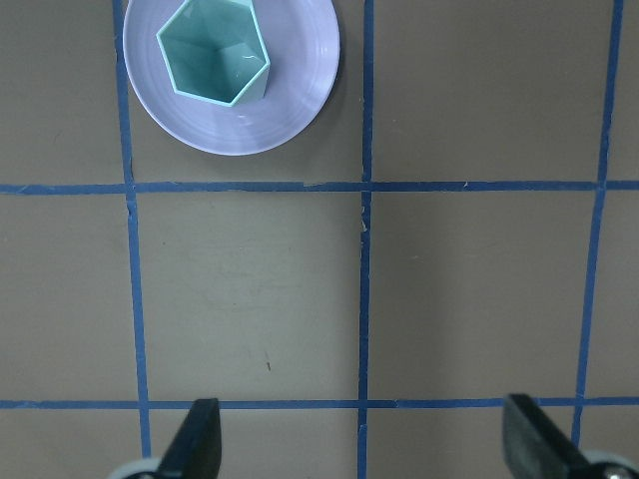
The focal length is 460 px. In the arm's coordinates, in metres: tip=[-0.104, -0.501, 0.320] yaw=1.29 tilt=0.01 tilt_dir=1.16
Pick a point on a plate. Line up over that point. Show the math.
Plate: pixel (301, 85)
Spot straight below the gripper: (331, 259)
Error right in the picture ≈ -0.027 m
Error up in the picture ≈ 0.176 m
Picture right, in the arm's axes = (cos(yaw), sin(yaw)) = (cos(1.29), sin(1.29)) = (0.277, 0.961)
Picture up, in the arm's axes = (-sin(yaw), cos(yaw)) = (-0.961, 0.277)
Move = error right × picture right + error up × picture up = -0.027 × (0.277, 0.961) + 0.176 × (-0.961, 0.277) = (-0.177, 0.023) m
New position = tip + move = (-0.104, -0.501) + (-0.177, 0.023) = (-0.281, -0.478) m
Distance to move = √((-0.177)² + 0.023²) = 0.178 m
Lined up already (within 0.02 m)? 0.178 ≥ 0.02, so no
